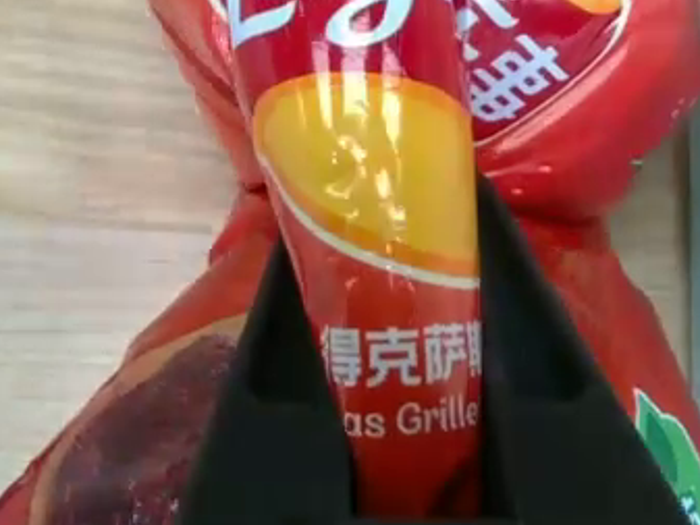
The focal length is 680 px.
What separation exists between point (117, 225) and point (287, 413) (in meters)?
0.124

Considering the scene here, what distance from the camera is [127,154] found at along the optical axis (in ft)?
0.610

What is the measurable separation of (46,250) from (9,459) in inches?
2.15

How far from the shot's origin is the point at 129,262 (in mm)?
184

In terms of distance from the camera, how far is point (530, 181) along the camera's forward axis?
0.115 m

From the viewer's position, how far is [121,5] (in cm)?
18.9

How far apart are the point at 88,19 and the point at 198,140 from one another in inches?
1.85

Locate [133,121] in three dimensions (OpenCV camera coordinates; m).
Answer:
(-0.060, -0.039, 0.187)

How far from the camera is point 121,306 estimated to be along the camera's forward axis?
18.2 centimetres

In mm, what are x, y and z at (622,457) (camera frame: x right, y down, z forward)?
(28, 20, 71)

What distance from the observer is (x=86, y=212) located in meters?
0.184

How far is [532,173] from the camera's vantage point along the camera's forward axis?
0.376 feet

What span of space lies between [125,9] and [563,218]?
137 mm

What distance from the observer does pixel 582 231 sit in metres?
0.129

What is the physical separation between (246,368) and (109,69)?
0.136m

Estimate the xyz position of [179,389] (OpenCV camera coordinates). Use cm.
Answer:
(-2.7, 2.0, 10.9)

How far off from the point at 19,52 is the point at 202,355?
0.415 feet

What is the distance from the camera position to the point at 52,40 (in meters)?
0.187
